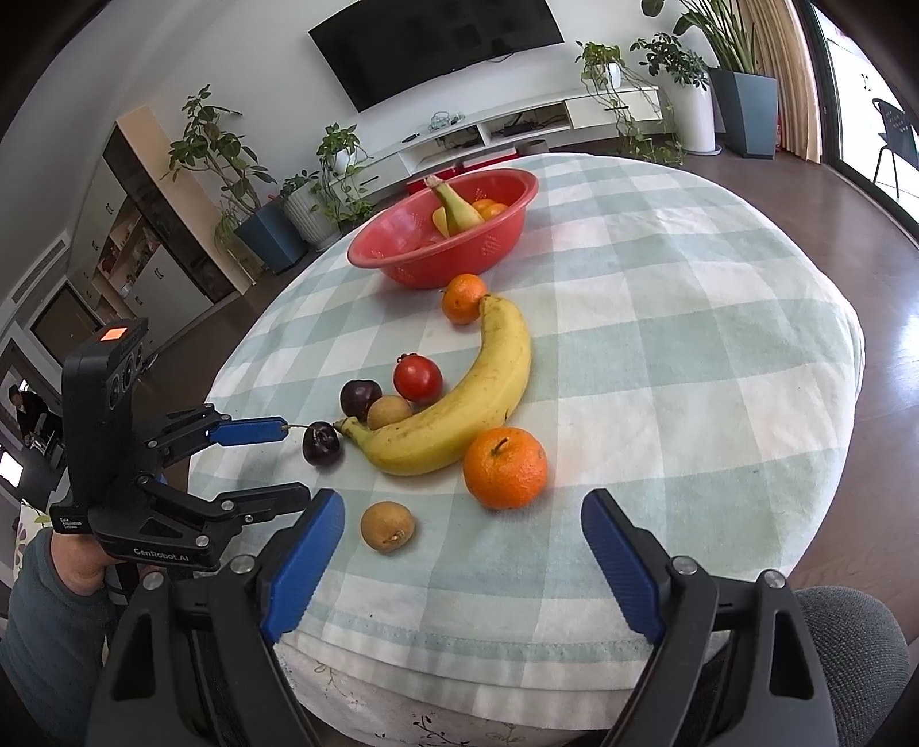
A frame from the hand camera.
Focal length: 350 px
Q: Of the two objects the orange @ 505,470 and the small brown fruit @ 387,525, which is shorter lengthwise in real life?
A: The small brown fruit
Q: Is the red plastic colander bowl @ 378,250 down or up from the orange @ 505,470, going by the image?
A: Up
Q: With respect to the picture, does the long yellow banana @ 419,445 head down or up to reach the red plastic colander bowl @ 378,250?
A: Up
Q: In image coordinates, must the red plastic colander bowl @ 378,250 move up or down to reach the small brown fruit @ 387,525?
A: Down
Q: Destination is the red plastic colander bowl @ 378,250. Moving the small brown fruit @ 387,525 there: closer to the camera or farther from the camera?
A: Farther
